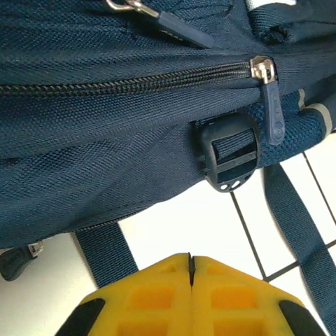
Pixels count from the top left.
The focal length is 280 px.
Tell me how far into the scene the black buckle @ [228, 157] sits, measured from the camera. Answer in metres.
0.134 metres
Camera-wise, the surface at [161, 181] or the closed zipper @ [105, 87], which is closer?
the closed zipper @ [105, 87]
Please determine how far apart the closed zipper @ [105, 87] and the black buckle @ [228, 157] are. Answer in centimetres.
7.0 centimetres
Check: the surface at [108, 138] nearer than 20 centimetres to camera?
yes
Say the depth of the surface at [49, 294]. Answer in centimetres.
14.2 centimetres
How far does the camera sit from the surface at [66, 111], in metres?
0.081 metres
